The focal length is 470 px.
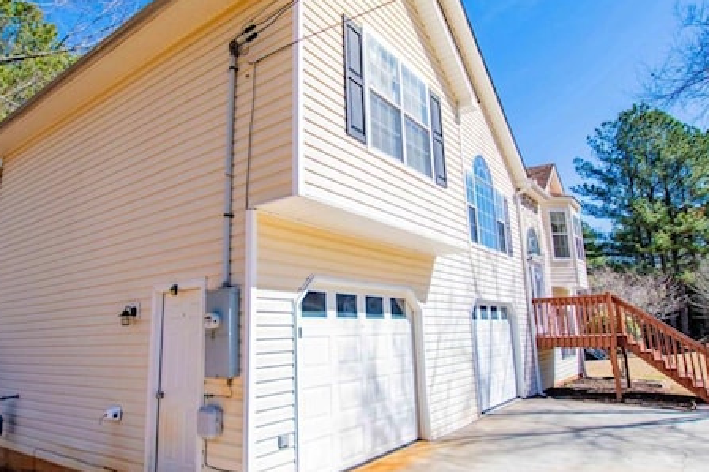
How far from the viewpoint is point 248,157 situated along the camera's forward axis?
206 inches

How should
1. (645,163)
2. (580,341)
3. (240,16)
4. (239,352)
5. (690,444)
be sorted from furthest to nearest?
(645,163) > (580,341) > (690,444) > (240,16) > (239,352)

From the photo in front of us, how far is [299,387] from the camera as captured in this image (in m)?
5.19

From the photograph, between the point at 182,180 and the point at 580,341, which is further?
the point at 580,341

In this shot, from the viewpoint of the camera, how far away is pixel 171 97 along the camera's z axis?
20.8ft

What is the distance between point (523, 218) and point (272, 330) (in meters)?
11.1

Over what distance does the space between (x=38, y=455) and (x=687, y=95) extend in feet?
45.0

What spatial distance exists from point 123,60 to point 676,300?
29.6 m

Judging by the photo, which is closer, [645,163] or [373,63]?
[373,63]

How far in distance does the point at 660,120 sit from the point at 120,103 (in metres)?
30.6

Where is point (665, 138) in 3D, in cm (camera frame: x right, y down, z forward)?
(1837, -580, 2774)

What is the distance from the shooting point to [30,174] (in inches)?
346

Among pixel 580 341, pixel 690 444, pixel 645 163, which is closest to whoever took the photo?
pixel 690 444

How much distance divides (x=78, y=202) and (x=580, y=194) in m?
30.5

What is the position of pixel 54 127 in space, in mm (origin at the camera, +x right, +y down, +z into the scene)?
(-5379, -1957, 8421)

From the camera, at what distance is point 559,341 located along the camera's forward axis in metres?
12.3

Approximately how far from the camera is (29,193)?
8671 mm

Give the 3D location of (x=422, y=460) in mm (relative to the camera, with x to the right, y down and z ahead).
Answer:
(907, 2998, 6341)

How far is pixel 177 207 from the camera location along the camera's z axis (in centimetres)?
580

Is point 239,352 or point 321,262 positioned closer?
point 239,352

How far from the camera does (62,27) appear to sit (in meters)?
11.7

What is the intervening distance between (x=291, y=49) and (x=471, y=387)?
6.94 meters

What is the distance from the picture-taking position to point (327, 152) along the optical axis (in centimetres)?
527
